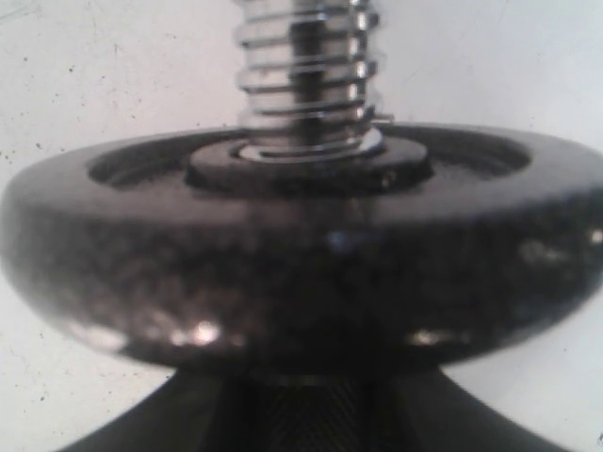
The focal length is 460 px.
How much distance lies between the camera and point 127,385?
140 millimetres

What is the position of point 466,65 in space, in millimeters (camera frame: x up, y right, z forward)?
(47, 56, 156)

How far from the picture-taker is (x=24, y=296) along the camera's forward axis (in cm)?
12.8

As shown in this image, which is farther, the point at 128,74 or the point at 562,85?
the point at 562,85

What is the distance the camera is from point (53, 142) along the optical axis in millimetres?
125

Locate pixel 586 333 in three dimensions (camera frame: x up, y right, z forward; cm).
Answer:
(-5.4, 12.1, 19.8)

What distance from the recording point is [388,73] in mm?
150

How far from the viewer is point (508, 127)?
16.4 cm

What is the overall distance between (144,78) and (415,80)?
0.084 m

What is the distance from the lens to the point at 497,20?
0.156 meters

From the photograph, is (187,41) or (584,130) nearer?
(187,41)

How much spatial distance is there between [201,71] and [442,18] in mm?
80

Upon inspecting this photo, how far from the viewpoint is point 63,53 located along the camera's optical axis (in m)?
0.123

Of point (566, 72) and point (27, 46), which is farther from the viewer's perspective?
point (566, 72)

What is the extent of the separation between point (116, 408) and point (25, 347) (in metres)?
0.031

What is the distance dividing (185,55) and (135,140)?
0.091ft

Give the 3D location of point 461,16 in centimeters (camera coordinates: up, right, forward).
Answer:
(6.2, 5.3, 15.3)

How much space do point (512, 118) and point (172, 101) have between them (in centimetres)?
11.4

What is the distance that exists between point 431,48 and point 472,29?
0.016 metres

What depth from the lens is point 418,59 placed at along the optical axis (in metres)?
0.152

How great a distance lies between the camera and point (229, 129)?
0.438ft
